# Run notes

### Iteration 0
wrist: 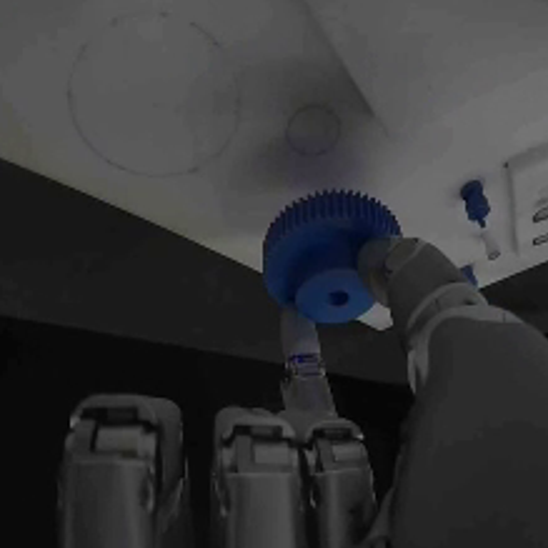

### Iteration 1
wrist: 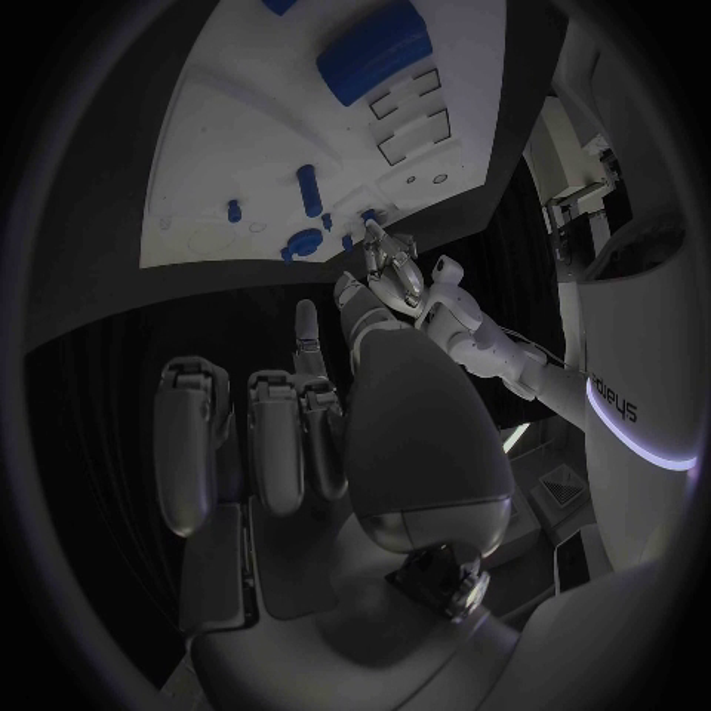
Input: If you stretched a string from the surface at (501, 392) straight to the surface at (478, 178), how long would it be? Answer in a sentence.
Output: The Euclidean distance from the surface at (501, 392) to the surface at (478, 178) measures 46.9 inches.
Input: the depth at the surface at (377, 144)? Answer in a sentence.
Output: From the lens, the surface at (377, 144) is about 5.3 inches away.
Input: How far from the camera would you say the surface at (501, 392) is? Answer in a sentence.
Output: The camera is separated from the surface at (501, 392) by 41.6 inches.
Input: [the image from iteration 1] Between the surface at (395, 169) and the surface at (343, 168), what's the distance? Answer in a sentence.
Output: A straight line from the surface at (395, 169) to the surface at (343, 168) would be 3.2 inches long.
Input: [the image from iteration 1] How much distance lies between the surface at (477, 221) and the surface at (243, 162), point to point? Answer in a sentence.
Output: The surface at (477, 221) and the surface at (243, 162) sit about 24.3 inches from each other.
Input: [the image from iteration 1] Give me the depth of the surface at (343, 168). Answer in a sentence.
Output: The distance between the lens and the surface at (343, 168) is 6.4 inches.
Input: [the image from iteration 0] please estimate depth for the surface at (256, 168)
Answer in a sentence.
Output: The z-distance from the camera to the surface at (256, 168) is 6.1 inches.
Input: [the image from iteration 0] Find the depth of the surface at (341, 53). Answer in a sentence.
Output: Judging by eye, the surface at (341, 53) is 3.9 inches from the camera.
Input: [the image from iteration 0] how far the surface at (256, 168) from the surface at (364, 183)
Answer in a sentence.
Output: The distance of the surface at (256, 168) from the surface at (364, 183) is about 2.2 inches.
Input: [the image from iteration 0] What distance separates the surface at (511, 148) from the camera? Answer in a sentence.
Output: The surface at (511, 148) sits 5.7 inches from the camera.
